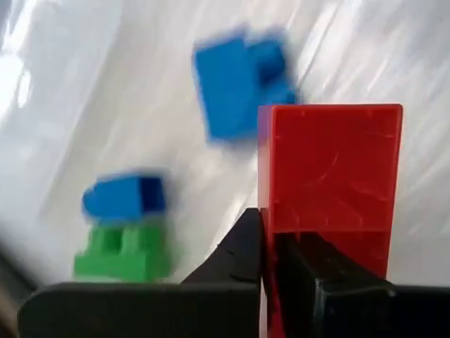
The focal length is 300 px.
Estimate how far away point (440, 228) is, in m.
0.171
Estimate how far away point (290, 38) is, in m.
0.207
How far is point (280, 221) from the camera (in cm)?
8.2
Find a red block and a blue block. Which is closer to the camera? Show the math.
Red block: pixel (327, 145), depth ~ 7.9 cm
Blue block: pixel (126, 196), depth ~ 20.5 cm
Depths: 7.9 < 20.5
Closer: red block
